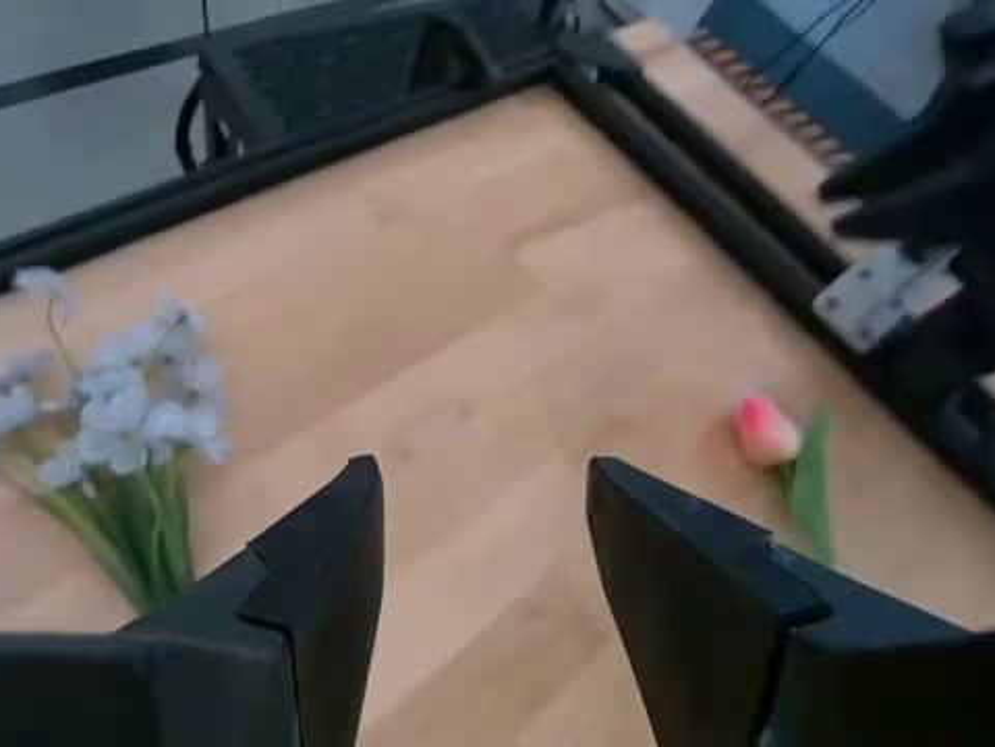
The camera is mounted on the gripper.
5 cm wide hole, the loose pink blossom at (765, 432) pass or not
Yep.
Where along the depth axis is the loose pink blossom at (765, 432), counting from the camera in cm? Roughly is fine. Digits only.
41
